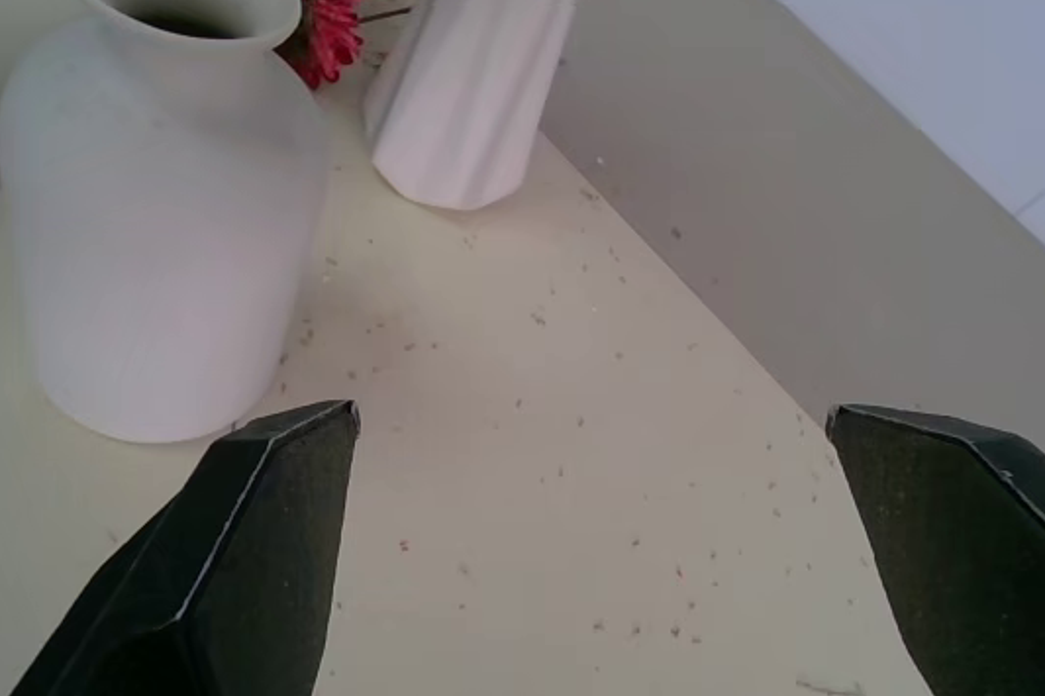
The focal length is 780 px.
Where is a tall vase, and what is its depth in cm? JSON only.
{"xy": [163, 144], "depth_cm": 17.1}
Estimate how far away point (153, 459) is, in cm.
24.8
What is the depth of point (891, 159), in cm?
66.4
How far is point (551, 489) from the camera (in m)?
0.312
